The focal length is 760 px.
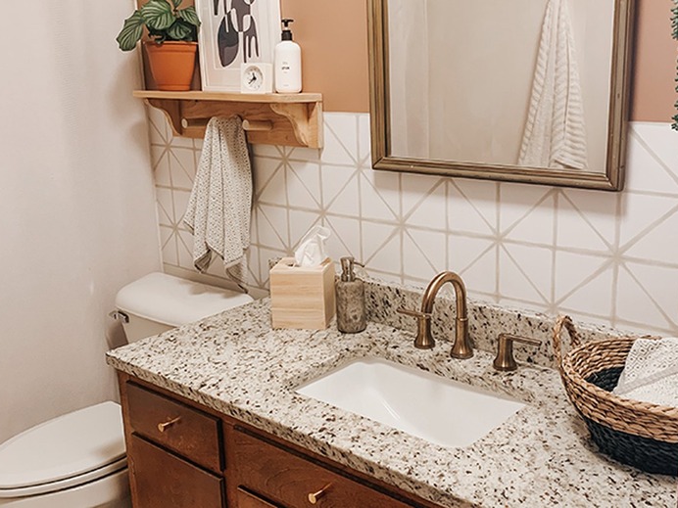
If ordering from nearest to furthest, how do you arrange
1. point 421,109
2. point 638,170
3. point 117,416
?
point 638,170 < point 421,109 < point 117,416

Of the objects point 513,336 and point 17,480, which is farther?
point 17,480

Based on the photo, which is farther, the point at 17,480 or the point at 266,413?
the point at 17,480

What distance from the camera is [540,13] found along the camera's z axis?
1.42 m

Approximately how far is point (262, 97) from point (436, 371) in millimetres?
748

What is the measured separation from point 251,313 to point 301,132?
47cm

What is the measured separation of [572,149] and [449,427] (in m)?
0.60

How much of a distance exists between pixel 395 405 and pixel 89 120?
1262mm

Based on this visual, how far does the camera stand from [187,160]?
2.26 metres

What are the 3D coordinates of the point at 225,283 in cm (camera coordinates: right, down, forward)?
(-34, 9, 226)

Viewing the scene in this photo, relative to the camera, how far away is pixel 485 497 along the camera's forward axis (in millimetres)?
1095

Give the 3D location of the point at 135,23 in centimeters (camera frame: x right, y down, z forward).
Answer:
(-53, -60, 200)

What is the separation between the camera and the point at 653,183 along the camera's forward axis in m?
1.35

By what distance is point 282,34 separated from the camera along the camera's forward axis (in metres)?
1.82

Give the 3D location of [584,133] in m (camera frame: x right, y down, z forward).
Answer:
(0.46, -0.22, 1.41)

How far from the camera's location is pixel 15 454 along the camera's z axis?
2.04m

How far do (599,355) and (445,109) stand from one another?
613 mm

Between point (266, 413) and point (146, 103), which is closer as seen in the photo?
point (266, 413)

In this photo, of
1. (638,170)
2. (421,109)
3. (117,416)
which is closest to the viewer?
(638,170)

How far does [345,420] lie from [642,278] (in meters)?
0.61

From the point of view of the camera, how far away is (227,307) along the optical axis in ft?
6.77

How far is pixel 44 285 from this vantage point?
2210 millimetres

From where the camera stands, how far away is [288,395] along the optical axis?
4.73 feet
